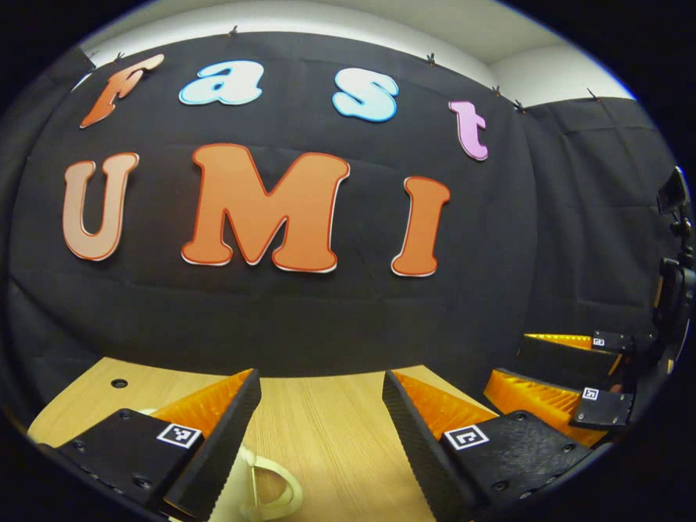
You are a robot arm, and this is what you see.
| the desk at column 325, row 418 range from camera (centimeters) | 42.4 |
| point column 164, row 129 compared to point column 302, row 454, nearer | point column 302, row 454 |
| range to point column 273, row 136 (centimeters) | 45.3 |
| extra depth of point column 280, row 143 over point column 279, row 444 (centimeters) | 13.6 |
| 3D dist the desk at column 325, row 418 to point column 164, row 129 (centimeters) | 80.0 |
